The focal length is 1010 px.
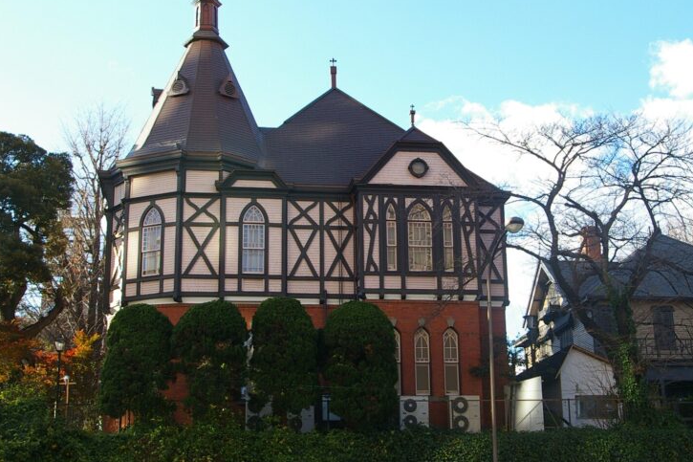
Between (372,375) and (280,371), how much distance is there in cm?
245

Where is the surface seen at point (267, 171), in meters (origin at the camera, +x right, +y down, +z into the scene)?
(-2.60, -1.95, 33.30)

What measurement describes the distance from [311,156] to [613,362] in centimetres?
1279

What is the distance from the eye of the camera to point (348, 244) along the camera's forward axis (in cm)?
3375

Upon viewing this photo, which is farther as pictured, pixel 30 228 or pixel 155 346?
pixel 30 228

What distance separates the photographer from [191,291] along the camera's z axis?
32277 mm

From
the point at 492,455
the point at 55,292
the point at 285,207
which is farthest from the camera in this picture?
the point at 55,292

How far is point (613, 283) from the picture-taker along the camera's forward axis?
100.0ft

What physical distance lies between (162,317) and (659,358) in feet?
56.1

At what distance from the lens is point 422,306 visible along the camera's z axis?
32.6 meters

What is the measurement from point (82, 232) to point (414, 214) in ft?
49.0

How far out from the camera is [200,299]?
106 ft

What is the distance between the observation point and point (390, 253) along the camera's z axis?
3285 centimetres

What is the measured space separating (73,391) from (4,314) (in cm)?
657

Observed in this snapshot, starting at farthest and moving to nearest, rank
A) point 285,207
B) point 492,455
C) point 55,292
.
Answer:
point 55,292 → point 285,207 → point 492,455

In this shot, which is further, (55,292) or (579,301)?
(55,292)

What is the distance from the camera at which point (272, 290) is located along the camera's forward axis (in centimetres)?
3275

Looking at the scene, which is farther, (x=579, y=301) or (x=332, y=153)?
(x=332, y=153)

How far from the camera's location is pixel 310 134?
36.6 metres

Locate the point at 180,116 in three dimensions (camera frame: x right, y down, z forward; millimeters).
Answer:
(-5692, -3935, 34885)

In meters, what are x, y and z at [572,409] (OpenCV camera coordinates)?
(6.98, 5.53, 31.24)

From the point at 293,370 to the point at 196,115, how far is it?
1148cm

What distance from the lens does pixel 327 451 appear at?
2650 cm
